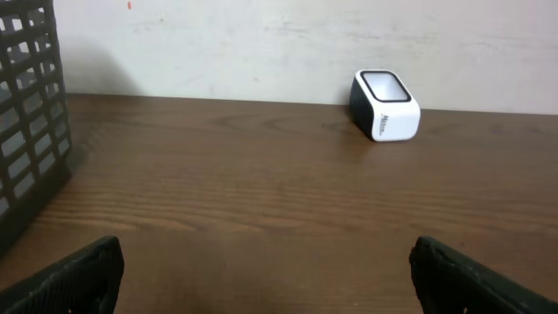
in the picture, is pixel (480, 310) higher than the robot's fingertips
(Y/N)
N.
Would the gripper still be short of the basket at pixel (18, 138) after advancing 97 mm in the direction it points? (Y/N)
Y
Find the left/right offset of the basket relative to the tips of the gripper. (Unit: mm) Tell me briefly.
230 mm left or so.
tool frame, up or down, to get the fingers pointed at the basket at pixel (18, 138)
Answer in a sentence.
It's down in the gripper's frame.
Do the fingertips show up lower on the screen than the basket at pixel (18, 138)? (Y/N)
Y.
